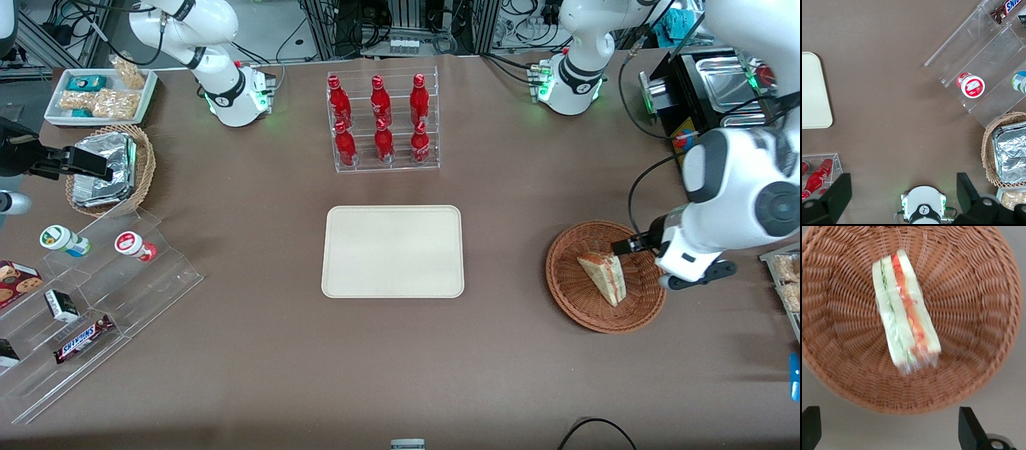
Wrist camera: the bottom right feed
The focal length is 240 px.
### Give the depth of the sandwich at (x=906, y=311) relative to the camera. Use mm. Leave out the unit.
246

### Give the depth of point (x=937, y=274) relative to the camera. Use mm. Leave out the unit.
315

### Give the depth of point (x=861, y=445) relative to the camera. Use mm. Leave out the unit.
437

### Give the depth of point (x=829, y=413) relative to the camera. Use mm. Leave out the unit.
414

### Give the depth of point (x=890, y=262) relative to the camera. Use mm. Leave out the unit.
285

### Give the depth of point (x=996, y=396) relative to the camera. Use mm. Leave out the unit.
391

